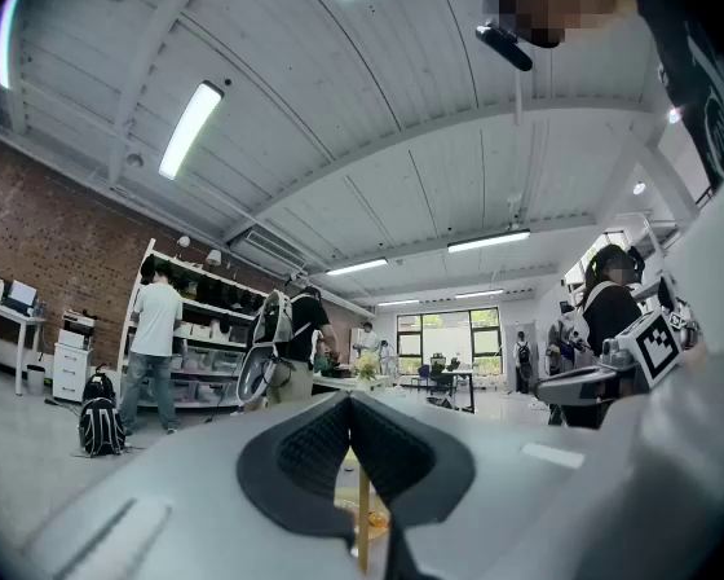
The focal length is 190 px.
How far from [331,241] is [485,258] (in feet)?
10.309

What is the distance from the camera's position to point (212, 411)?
1.966m

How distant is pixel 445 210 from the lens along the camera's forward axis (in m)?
2.562

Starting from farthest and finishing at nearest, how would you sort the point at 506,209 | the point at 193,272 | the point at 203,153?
1. the point at 506,209
2. the point at 193,272
3. the point at 203,153

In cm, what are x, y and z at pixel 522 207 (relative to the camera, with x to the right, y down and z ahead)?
(232.6, -119.0, 227.6)

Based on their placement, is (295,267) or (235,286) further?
(295,267)

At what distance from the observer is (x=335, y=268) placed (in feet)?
12.027

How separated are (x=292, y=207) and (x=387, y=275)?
2834 millimetres

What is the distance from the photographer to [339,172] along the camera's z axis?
1817mm

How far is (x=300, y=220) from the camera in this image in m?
2.857

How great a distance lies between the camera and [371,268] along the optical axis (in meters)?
4.439

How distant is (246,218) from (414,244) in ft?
9.209

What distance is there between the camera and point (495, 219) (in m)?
2.614

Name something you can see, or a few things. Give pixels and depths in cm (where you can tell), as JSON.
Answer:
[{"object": "ceiling", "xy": [380, 124], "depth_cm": 149.3}, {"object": "red brick wall", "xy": [51, 234]}]

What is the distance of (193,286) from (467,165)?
360.2 cm

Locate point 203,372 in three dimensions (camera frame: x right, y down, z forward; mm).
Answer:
(-1976, 1028, 1892)

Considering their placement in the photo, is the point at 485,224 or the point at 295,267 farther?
the point at 295,267

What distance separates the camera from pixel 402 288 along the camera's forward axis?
5.378m
